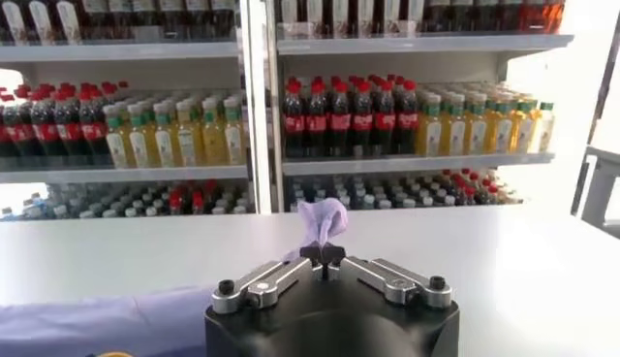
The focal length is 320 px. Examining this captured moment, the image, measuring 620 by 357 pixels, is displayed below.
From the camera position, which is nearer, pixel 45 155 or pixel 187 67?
pixel 45 155

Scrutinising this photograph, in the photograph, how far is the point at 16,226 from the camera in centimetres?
46.9

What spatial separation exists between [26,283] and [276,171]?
664 millimetres

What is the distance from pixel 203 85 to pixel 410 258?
1156 mm

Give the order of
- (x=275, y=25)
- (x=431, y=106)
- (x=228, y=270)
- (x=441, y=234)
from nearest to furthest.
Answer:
(x=228, y=270) < (x=441, y=234) < (x=275, y=25) < (x=431, y=106)

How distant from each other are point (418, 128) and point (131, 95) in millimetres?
1008

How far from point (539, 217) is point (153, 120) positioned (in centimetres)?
102.7

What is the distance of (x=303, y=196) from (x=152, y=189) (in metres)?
0.589

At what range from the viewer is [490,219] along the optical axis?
45.6 cm

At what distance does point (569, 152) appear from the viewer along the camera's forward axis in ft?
3.326

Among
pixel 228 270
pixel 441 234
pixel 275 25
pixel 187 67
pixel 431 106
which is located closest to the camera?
pixel 228 270

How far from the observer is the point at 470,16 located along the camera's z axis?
0.948m

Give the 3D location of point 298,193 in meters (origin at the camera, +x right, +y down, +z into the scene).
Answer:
(-0.054, 0.040, 1.158)

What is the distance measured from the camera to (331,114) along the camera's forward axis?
99.9 centimetres

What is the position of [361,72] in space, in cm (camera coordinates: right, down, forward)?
(19.0, -43.7, 127.6)

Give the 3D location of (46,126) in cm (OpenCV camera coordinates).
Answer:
(-80.9, -16.8, 96.1)

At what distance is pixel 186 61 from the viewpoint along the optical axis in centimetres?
123.6

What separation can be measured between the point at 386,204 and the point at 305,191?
298mm

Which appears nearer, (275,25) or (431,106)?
(275,25)

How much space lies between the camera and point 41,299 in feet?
1.046

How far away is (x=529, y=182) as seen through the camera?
3.905 feet

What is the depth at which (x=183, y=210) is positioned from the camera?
3.528ft

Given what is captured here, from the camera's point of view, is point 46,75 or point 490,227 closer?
point 490,227
